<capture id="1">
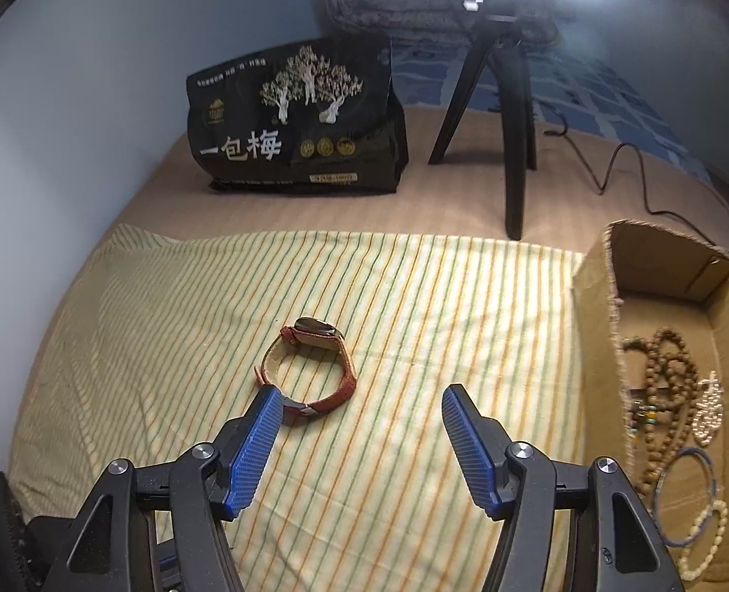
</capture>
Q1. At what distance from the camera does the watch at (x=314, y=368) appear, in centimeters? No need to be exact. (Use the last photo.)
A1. 19 centimetres from the camera.

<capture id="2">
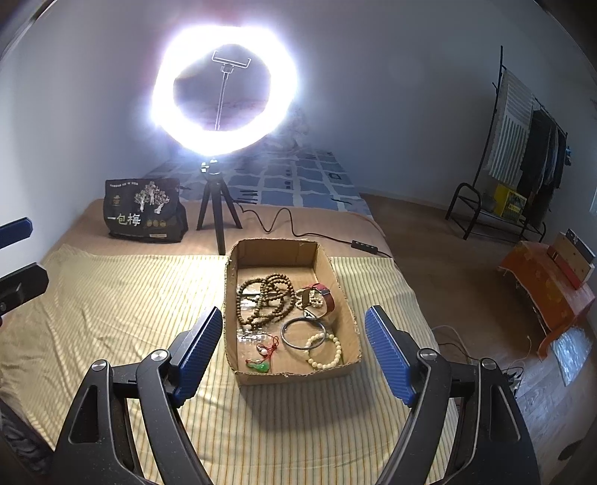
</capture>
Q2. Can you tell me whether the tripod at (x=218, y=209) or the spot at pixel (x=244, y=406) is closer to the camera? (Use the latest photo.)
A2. The spot at pixel (x=244, y=406) is closest.

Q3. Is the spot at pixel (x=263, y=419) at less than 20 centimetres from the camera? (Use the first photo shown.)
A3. Yep.

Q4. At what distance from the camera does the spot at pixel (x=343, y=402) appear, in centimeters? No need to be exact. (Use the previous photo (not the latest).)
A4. I'd estimate 18 centimetres.

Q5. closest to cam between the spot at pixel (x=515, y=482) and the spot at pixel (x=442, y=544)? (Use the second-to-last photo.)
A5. The spot at pixel (x=515, y=482).

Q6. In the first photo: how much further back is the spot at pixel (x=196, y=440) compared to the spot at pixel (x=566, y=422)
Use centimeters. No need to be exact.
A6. My estimate is 3 centimetres.

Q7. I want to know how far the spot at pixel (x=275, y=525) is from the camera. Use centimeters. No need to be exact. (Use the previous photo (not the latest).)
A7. The camera is 14 centimetres from the spot at pixel (x=275, y=525).

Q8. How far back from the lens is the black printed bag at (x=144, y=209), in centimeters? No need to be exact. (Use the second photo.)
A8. Maybe 46 centimetres.

